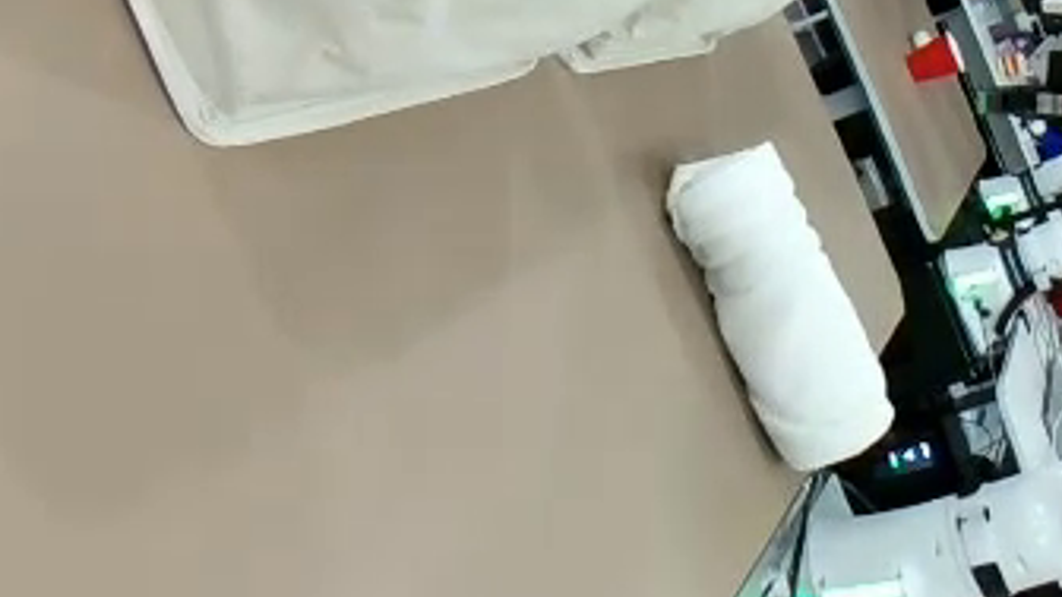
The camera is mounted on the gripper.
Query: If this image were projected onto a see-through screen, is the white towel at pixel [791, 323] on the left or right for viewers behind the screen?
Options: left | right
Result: left
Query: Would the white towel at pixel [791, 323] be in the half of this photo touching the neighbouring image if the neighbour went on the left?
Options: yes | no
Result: no
